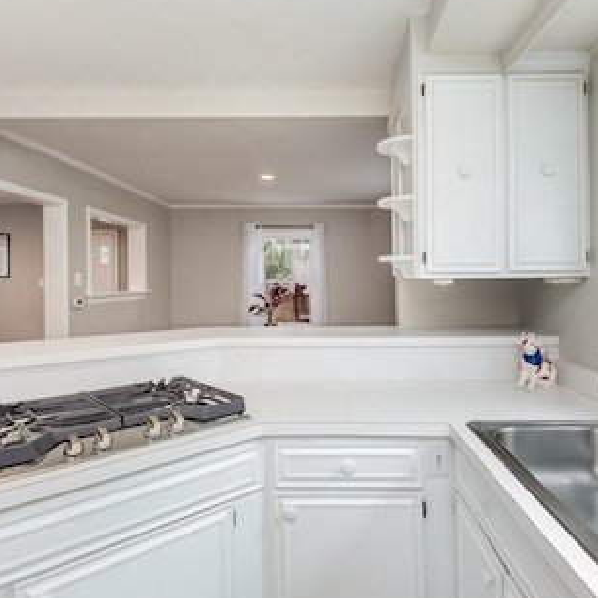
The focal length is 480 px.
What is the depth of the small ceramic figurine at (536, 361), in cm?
189.9
